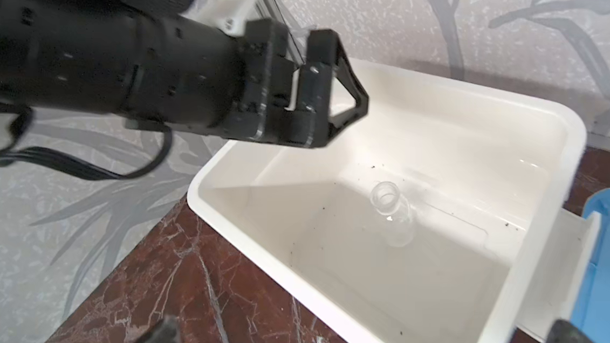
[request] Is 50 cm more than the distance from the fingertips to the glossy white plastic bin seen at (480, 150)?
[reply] yes
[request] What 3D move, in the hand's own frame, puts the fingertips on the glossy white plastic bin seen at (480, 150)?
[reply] 13.6 cm right, 10.9 cm down and 27.5 cm forward
